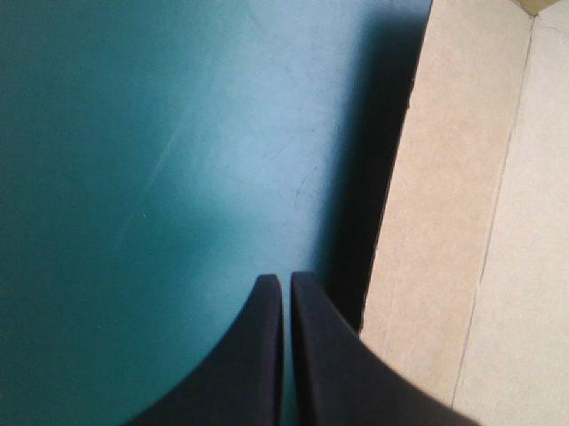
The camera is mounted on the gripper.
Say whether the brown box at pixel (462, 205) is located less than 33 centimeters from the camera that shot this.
Yes.
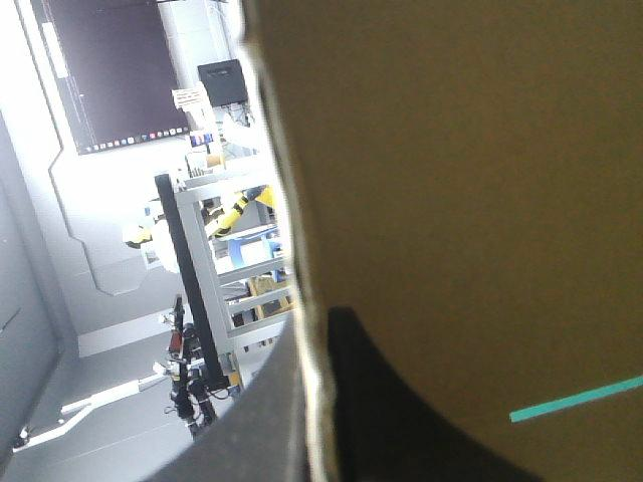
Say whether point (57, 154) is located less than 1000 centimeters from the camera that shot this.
Yes.
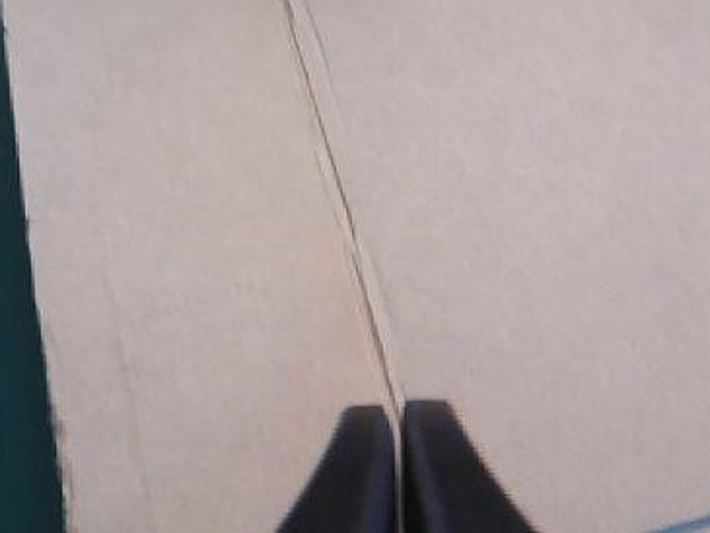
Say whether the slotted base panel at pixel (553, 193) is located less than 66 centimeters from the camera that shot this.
Yes.
